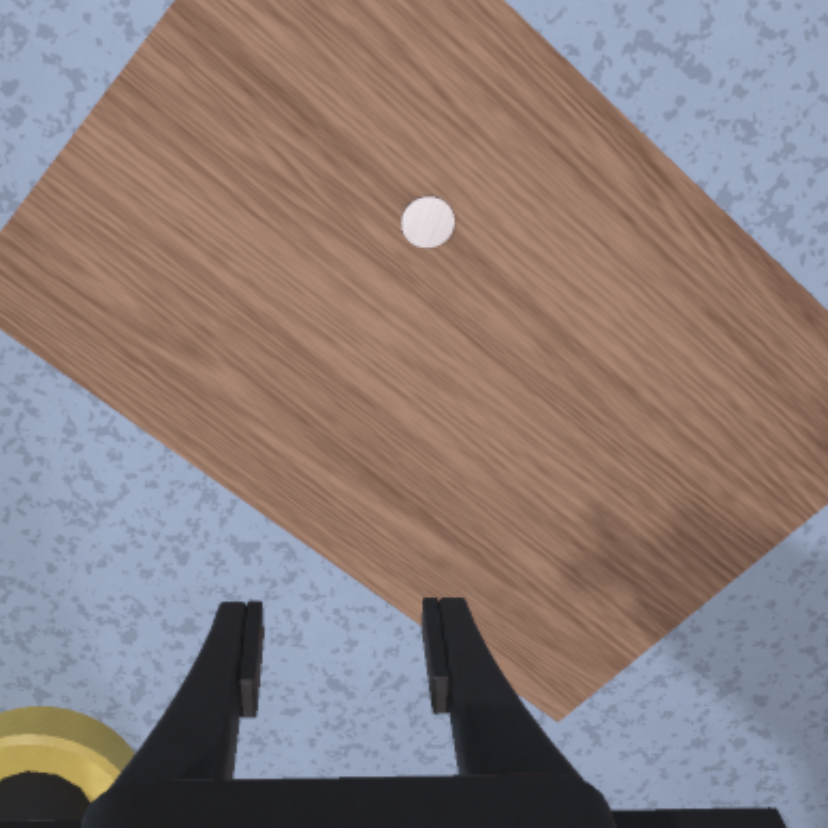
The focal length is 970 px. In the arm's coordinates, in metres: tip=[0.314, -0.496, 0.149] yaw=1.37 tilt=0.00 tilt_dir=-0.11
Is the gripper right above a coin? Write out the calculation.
Coin: pixel (427, 220)
Where the gripper would land: (334, 216)
Error right in the image ≈ 0.035 m
Error up in the image ≈ -0.001 m
Image right, in the arm's axes = (cos(yaw), sin(yaw)) = (cos(1.37), sin(1.37)) = (0.199, 0.980)
Image up, in the arm's axes = (-sin(yaw), cos(yaw)) = (-0.980, 0.199)
Move = error right × image right + error up × image up = 0.035 × (0.199, 0.980) + (-0.001) × (-0.980, 0.199) = (0.008, 0.034) m
New position = tip + move = (0.314, -0.496) + (0.008, 0.034) = (0.322, -0.462) m
Distance to move = √(0.008² + 0.034²) = 0.035 m
Lined up (within 0.02 m)? 0.035 ≥ 0.02, so no
